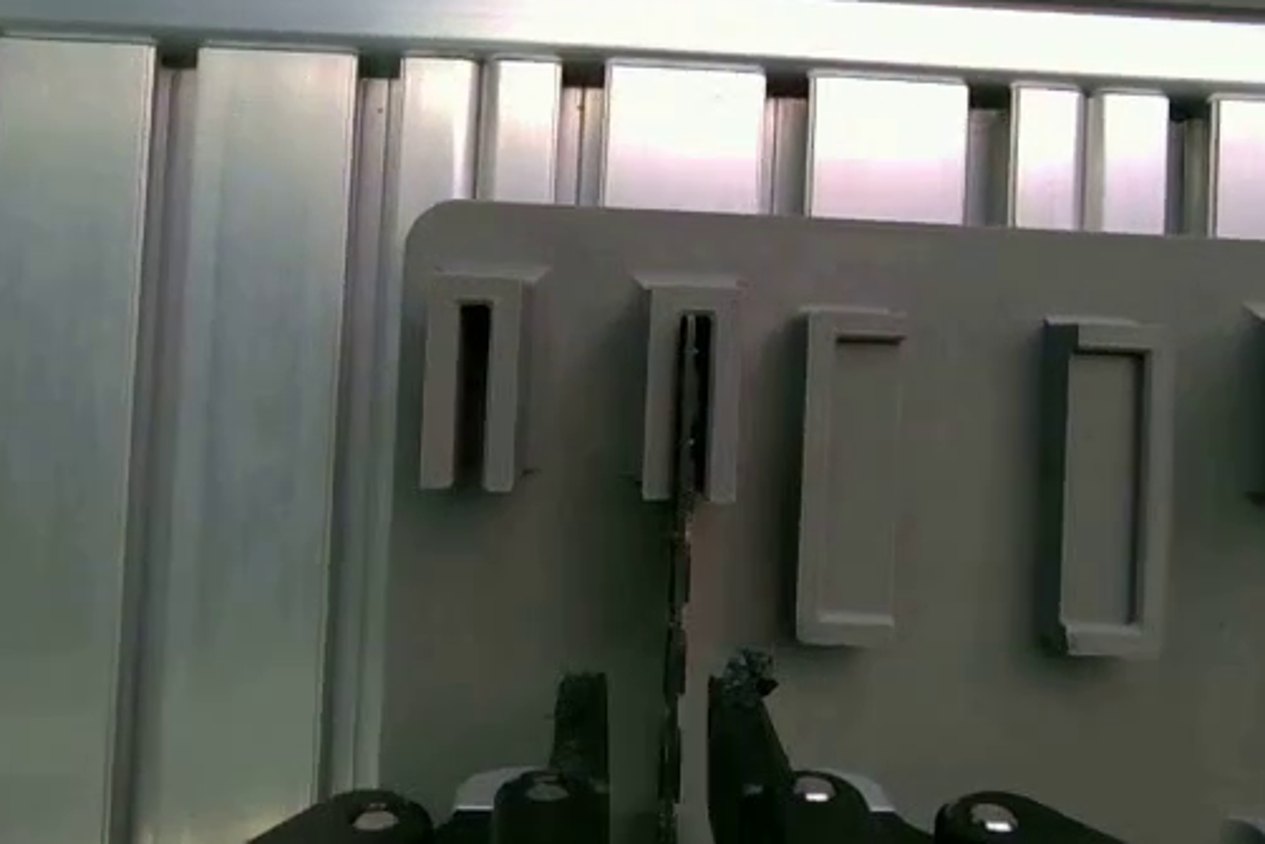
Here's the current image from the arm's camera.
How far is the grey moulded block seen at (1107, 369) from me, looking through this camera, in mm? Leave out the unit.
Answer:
176
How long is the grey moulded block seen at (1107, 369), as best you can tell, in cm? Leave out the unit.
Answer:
5.9
